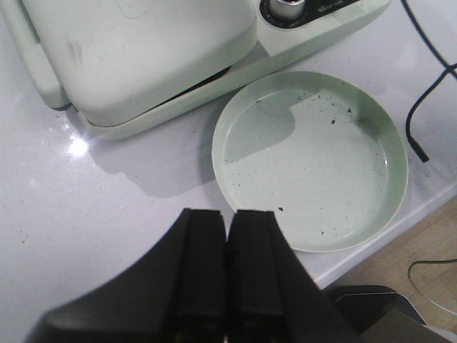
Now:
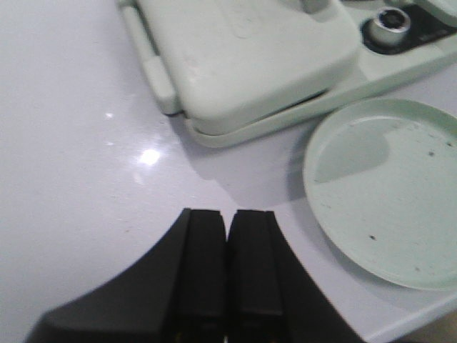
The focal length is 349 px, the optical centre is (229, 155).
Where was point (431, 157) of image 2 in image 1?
[333, 125]
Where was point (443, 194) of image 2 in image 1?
[346, 160]
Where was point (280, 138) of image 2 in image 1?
[189, 121]
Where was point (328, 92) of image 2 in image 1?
[231, 70]
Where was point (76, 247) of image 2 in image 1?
out of view
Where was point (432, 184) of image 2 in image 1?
[335, 152]
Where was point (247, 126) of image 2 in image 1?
[146, 113]
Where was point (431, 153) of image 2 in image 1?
[333, 121]
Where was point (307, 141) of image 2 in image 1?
[216, 121]
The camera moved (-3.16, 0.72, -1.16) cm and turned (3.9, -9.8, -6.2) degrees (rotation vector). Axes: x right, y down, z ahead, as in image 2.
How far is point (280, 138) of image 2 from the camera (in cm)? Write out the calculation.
Match in image 1: (189, 121)
Lens distortion: small
With the camera's turn undone = (189, 121) rotated by (-3.9, 9.8, 6.2) degrees = (251, 144)
Disparity in x = 251 - 280 = -29 px
Pixels from centre = 251 - 229 = 22 px
Depth = (focal length * move right - pixels from centre * move ahead) / disparity = (349 * (-3.16) - 22 * (-1.16)) / (-29) = (-1102.84 - (-25.52)) / (-29) = -1077.32 / (-29) = 37.1 cm
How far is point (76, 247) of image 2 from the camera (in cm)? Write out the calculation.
Match in image 1: out of view, so can't triangulate
Depth ≈ 33.7 cm
